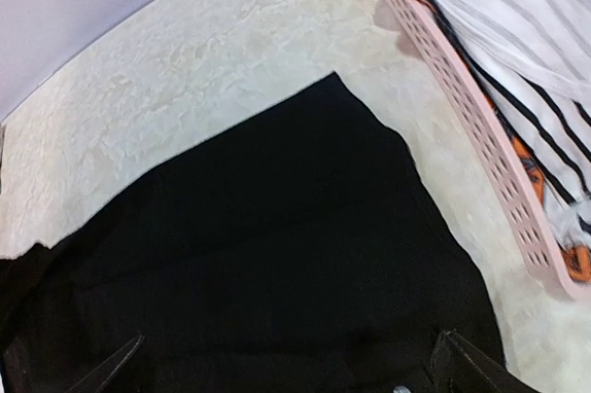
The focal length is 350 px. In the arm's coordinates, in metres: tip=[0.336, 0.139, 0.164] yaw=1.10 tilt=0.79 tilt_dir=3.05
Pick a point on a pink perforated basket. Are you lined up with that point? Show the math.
Pink perforated basket: pixel (520, 193)
Where the gripper would land, going straight down: (370, 312)
Offset right in the image ≈ 0.092 m
Offset up in the image ≈ 0.058 m
Image right, in the arm's axes = (cos(yaw), sin(yaw)) = (cos(1.10), sin(1.10)) = (0.454, 0.891)
Image up, in the arm's axes = (-sin(yaw), cos(yaw)) = (-0.891, 0.454)
Move = offset right · image right + offset up · image up = 0.092 · (0.454, 0.891) + 0.058 · (-0.891, 0.454) = (-0.010, 0.108) m
Goal = tip + move = (0.336, 0.139) + (-0.010, 0.108) = (0.326, 0.247) m
Distance to move = √((-0.010)² + 0.108²) = 0.108 m
Lined up (within 0.02 m)? 0.108 ≥ 0.02, so no
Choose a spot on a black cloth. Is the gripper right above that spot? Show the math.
Black cloth: pixel (289, 271)
Where the gripper would land, going straight down: (370, 312)
Offset right in the image ≈ -0.059 m
Offset up in the image ≈ 0.032 m
Image right, in the arm's axes = (cos(yaw), sin(yaw)) = (cos(1.10), sin(1.10)) = (0.454, 0.891)
Image up, in the arm's axes = (-sin(yaw), cos(yaw)) = (-0.891, 0.454)
Move = offset right · image right + offset up · image up = -0.059 · (0.454, 0.891) + 0.032 · (-0.891, 0.454) = (-0.055, -0.038) m
Goal = tip + move = (0.336, 0.139) + (-0.055, -0.038) = (0.281, 0.101) m
Distance to move = √((-0.055)² + (-0.038)²) = 0.067 m
Lined up (within 0.02 m)? 0.067 ≥ 0.02, so no
